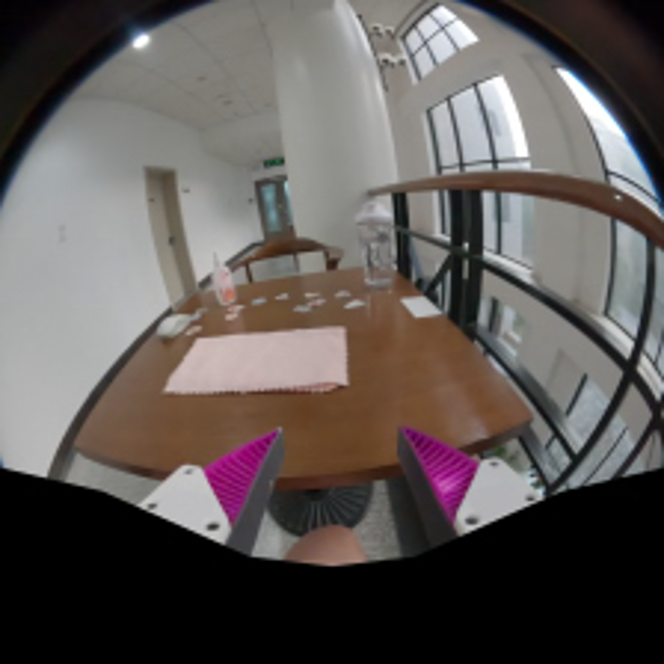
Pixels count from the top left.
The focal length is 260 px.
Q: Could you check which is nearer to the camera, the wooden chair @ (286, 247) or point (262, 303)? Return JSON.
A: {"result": "point (262, 303)"}
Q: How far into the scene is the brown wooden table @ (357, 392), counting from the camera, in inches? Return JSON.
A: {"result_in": 12.6}
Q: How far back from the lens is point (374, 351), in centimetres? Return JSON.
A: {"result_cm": 39.7}
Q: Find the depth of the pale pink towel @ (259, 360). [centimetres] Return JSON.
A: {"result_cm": 40.4}
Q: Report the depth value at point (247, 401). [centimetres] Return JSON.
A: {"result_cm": 32.6}
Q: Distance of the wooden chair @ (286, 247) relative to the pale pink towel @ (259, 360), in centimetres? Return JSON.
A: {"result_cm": 108.1}
